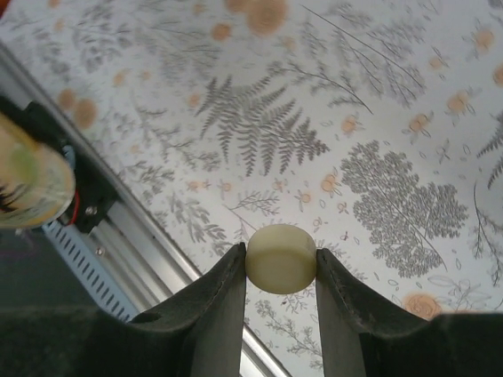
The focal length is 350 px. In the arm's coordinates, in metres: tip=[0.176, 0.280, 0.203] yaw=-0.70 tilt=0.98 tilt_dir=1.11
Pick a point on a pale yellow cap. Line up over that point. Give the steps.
Pale yellow cap: at (282, 257)
Spot straight below the gripper: (282, 254)
Gap right in the image ≈ 0.006 m
Gap up in the image ≈ 0.000 m
Image right, in the arm's axes = (cos(yaw), sin(yaw)) = (cos(-0.70), sin(-0.70)) = (0.765, -0.644)
Image up, in the arm's axes = (-sin(yaw), cos(yaw)) = (0.644, 0.765)
Move = gap right × image right + gap up × image up = 0.006 × (0.765, -0.644) + 0.000 × (0.644, 0.765) = (0.005, -0.004) m
Target = tip + move = (0.176, 0.280) + (0.005, -0.004) = (0.181, 0.276) m
Distance to move = √(0.005² + (-0.004)²) = 0.006 m
Lined up to begin with (within 0.02 m)? 0.006 < 0.02, so yes
